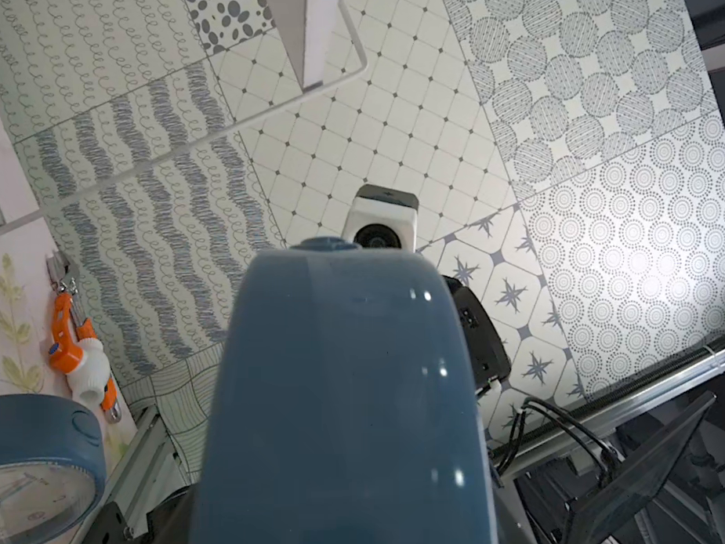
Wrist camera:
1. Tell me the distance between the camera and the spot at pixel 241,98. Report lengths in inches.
28.3 in
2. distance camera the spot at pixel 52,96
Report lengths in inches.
27.2 in
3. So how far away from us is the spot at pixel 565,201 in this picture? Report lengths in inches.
31.6 in
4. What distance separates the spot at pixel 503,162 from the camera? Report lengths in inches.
30.6 in
